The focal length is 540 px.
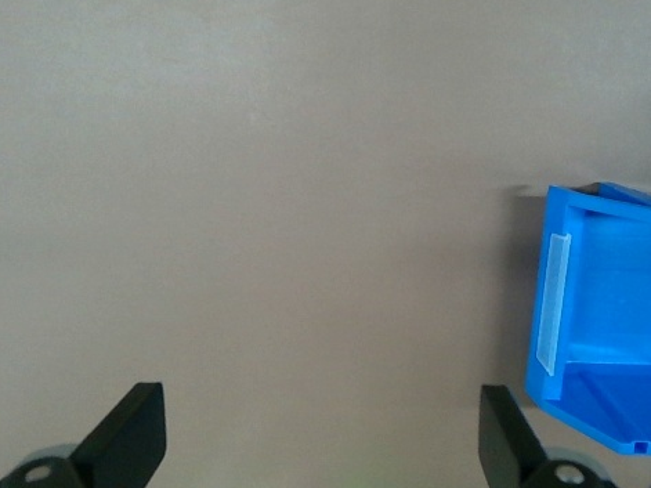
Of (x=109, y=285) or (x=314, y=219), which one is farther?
(x=109, y=285)

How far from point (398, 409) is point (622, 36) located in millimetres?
498

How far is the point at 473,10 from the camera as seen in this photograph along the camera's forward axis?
1.775ft

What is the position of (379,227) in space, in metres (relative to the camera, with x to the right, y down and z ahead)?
(0.062, -0.019, 0.613)

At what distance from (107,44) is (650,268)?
0.659 metres

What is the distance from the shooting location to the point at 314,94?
580mm

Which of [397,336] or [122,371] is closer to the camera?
[397,336]

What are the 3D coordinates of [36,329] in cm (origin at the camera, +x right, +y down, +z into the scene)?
(-35.6, 10.5, 68.5)

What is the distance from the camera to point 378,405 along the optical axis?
2.207ft

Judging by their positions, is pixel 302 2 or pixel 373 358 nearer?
pixel 302 2

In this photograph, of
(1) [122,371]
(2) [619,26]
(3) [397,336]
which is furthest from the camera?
(1) [122,371]

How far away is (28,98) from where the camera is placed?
1.998 ft

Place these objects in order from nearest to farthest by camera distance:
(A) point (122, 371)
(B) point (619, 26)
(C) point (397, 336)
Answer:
(B) point (619, 26) < (C) point (397, 336) < (A) point (122, 371)

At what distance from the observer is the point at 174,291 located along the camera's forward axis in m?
0.655

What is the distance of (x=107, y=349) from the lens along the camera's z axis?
0.684 m

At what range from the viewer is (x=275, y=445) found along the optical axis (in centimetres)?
69.9

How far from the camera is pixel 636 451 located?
50.9 centimetres

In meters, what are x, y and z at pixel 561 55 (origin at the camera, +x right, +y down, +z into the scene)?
(0.252, -0.200, 0.545)

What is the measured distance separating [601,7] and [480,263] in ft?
0.992

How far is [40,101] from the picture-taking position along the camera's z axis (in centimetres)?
60.9

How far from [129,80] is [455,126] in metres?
0.363

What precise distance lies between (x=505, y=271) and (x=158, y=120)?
1.412ft

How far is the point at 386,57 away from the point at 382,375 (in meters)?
0.374
